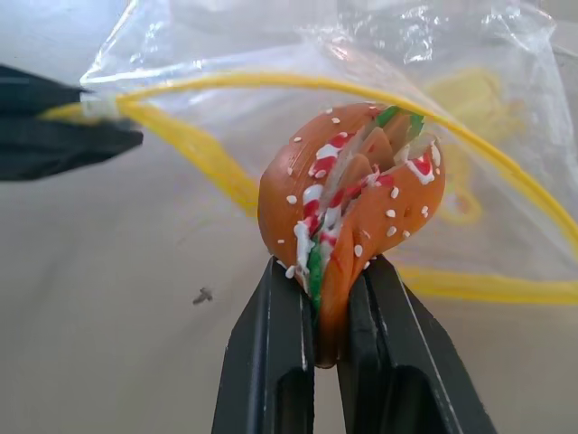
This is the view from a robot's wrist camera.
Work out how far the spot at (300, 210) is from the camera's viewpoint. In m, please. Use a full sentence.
The camera is separated from the spot at (300, 210) by 0.075 m.
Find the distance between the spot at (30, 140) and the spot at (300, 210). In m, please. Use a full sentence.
The distance of the spot at (30, 140) from the spot at (300, 210) is about 0.094 m.
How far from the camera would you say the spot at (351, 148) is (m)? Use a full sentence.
Seen from the camera, the spot at (351, 148) lies at a depth of 0.083 m.
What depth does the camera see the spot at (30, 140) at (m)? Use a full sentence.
The spot at (30, 140) has a depth from the camera of 0.110 m.
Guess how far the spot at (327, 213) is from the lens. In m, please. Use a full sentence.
The depth of the spot at (327, 213) is 0.073 m.
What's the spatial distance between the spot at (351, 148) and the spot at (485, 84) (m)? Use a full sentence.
The distance separating the spot at (351, 148) and the spot at (485, 84) is roughly 0.151 m.
